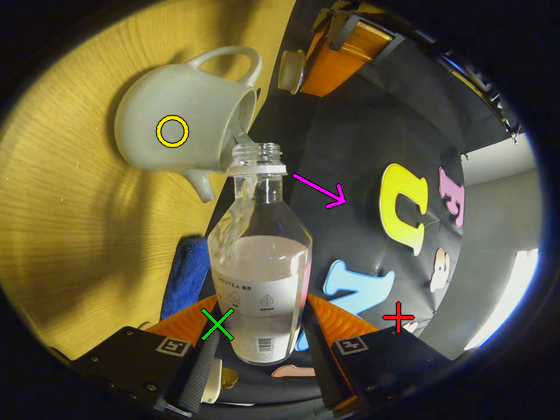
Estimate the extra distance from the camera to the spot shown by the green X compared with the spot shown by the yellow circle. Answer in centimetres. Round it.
2
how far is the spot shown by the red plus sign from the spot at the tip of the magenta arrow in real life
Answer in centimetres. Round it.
66
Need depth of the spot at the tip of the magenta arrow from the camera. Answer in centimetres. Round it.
52
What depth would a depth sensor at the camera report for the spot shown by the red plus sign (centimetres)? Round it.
55
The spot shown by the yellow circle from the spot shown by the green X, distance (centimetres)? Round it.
14
